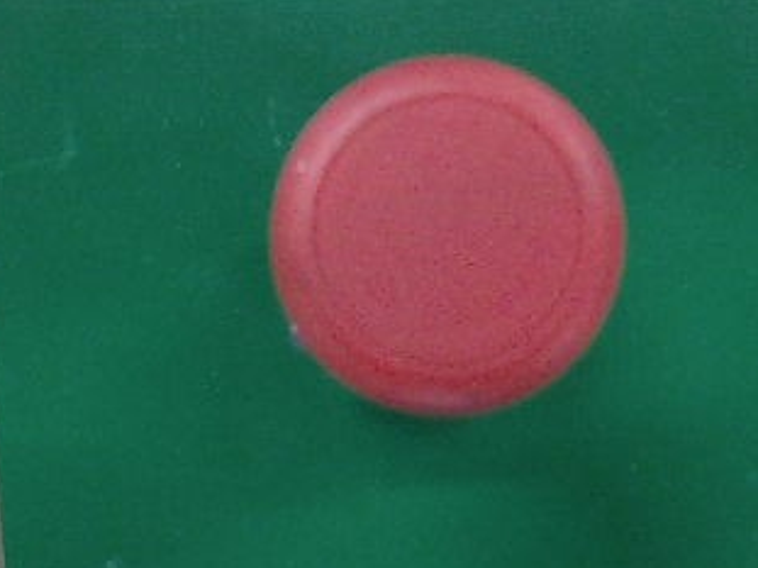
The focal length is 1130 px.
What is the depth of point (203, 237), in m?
0.190
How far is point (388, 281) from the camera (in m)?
0.164
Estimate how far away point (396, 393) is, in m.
0.167
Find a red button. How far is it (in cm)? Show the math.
Position in the image: (447, 218)
Edges: (447, 57), (447, 415)
Apparent span = 415 - 57 = 358 px
Real span ~ 5.3 cm
Distance = focal length * real span / apparent span = 1130 * 5.3 / 358 = 16.7 cm
